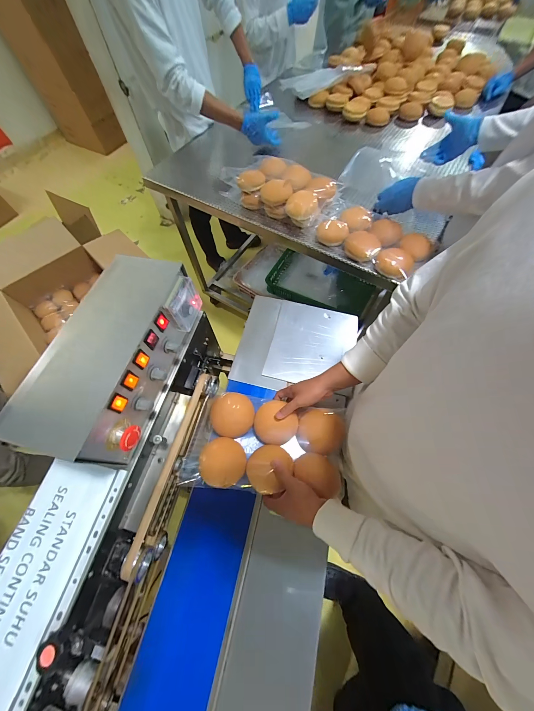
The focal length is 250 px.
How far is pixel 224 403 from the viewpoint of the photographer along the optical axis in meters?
0.557

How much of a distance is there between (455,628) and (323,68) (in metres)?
1.803

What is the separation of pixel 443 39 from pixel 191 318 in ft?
6.757

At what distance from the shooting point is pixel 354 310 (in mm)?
1541

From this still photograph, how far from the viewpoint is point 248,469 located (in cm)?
48.9

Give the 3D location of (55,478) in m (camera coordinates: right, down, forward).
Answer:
(-0.358, 0.209, 0.416)

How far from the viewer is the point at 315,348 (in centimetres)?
66.4

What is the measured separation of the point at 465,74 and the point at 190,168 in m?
1.269

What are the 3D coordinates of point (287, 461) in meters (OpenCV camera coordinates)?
(0.041, 0.215, 0.497)

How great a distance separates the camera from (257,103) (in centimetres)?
111.9

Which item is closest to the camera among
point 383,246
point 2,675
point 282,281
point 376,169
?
point 2,675

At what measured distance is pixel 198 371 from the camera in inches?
22.01

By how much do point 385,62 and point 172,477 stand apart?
179.7cm

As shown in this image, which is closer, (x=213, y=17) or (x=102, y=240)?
(x=213, y=17)

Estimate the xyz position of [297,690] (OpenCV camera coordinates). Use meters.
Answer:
(0.051, 0.557, 0.407)

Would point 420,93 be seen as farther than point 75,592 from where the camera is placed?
Yes

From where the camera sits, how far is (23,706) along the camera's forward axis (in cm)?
30.4

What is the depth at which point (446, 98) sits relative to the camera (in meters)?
1.006

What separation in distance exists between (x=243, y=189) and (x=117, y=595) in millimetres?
1018

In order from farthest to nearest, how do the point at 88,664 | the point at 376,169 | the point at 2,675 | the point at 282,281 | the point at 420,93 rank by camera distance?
the point at 282,281 → the point at 420,93 → the point at 376,169 → the point at 88,664 → the point at 2,675

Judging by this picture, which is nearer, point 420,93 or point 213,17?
point 213,17

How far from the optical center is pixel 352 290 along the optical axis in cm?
150.6

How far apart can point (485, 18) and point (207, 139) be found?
175.5cm
